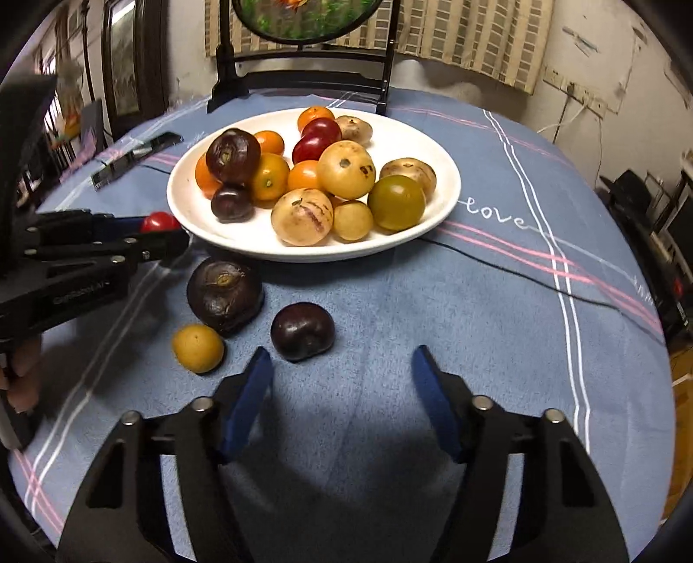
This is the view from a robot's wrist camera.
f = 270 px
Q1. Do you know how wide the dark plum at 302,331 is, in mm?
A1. About 31 millimetres

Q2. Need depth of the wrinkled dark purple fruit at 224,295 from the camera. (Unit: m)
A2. About 0.129 metres

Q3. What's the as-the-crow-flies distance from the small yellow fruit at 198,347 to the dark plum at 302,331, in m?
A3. About 0.052 metres

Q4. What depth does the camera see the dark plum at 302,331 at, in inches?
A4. About 4.7 inches

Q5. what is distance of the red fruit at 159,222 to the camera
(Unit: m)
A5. About 0.142 metres

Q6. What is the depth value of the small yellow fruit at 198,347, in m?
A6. About 0.111 metres

